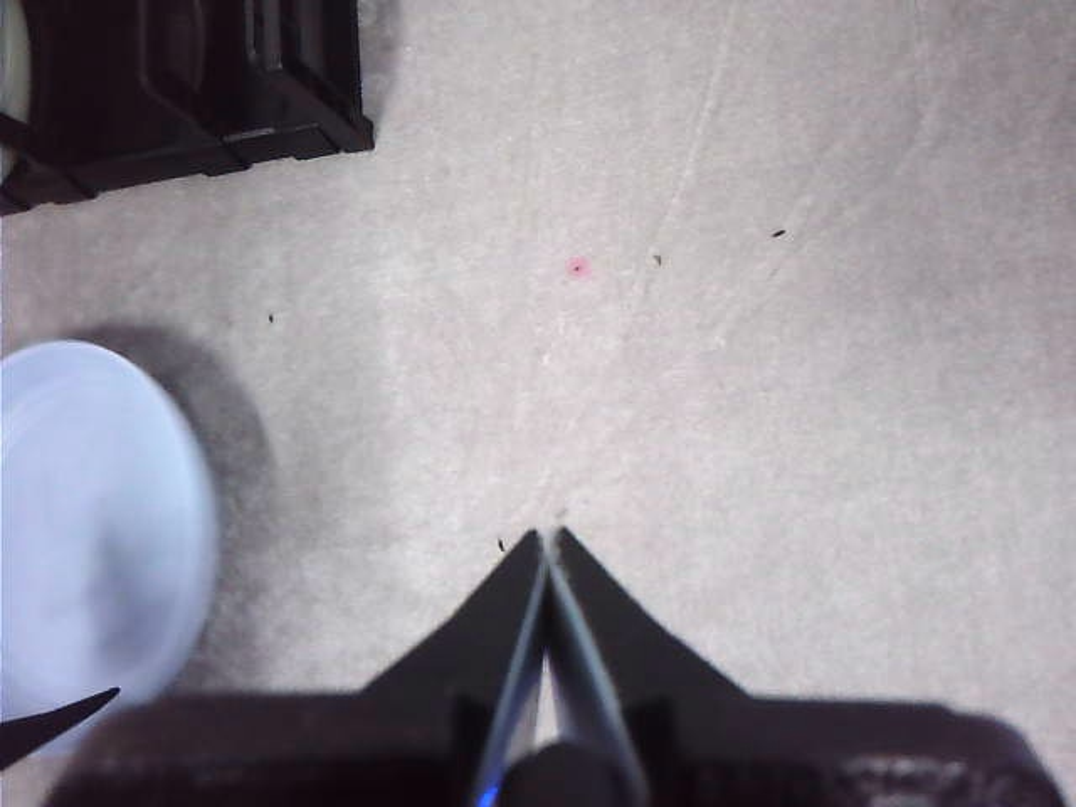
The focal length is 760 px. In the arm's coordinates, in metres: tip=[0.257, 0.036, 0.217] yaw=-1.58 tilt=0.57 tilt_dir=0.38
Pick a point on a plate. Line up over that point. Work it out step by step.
Plate: at (84, 520)
Spot straight below the gripper: (658, 529)
Gap right in the image ≈ -0.301 m
Gap up in the image ≈ 0.001 m
Image right, in the arm's axes = (cos(yaw), sin(yaw)) = (cos(-1.58), sin(-1.58)) = (-0.009, -1.000)
Image up, in the arm's axes = (-sin(yaw), cos(yaw)) = (1.000, -0.009)
Move = gap right × image right + gap up × image up = -0.301 × (-0.009, -1.000) + 0.001 × (1.000, -0.009) = (0.004, 0.301) m
Goal = tip + move = (0.257, 0.036) + (0.004, 0.301) = (0.261, 0.337) m
Length of the move = √(0.004² + 0.301²) = 0.301 m
Lined up already (within 0.02 m)? 0.301 ≥ 0.02, so no
